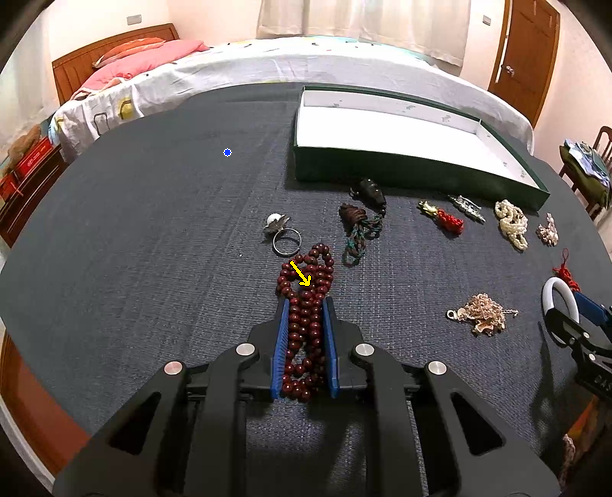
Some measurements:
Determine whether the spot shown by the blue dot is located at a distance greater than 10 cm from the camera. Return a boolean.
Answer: True
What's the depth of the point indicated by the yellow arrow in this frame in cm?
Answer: It's roughly 13.2 cm from the lens.
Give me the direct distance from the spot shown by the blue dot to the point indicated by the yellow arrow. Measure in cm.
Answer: About 18.3 cm, straight-line.
